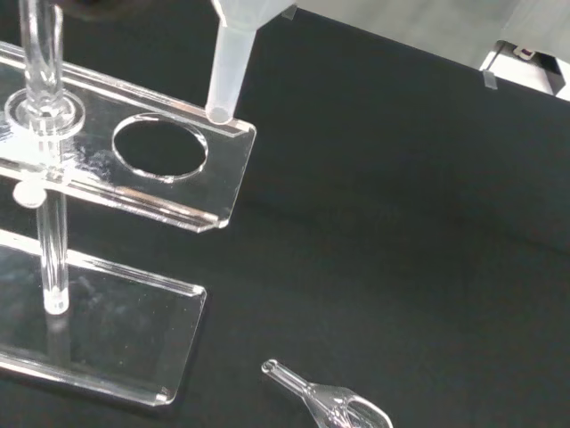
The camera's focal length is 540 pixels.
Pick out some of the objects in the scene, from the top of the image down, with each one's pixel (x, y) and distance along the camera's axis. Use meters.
clear acrylic rack: [69, 316], 0.393 m
clear glass funnel: [330, 407], 0.387 m

